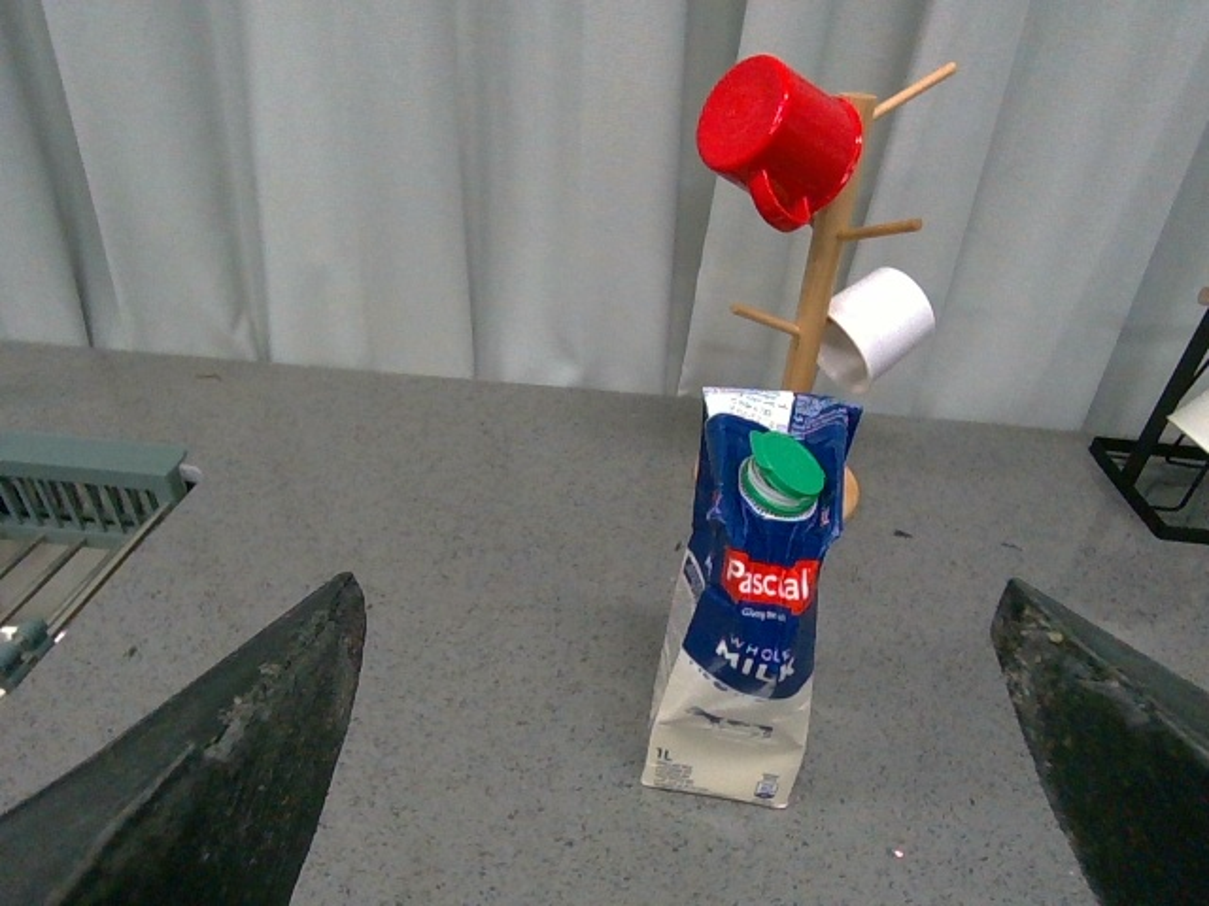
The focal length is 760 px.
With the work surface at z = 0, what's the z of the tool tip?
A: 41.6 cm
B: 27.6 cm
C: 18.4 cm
B

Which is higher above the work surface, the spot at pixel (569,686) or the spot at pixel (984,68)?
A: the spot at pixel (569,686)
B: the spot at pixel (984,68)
B

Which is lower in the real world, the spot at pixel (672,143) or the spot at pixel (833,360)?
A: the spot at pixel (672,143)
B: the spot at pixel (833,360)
B

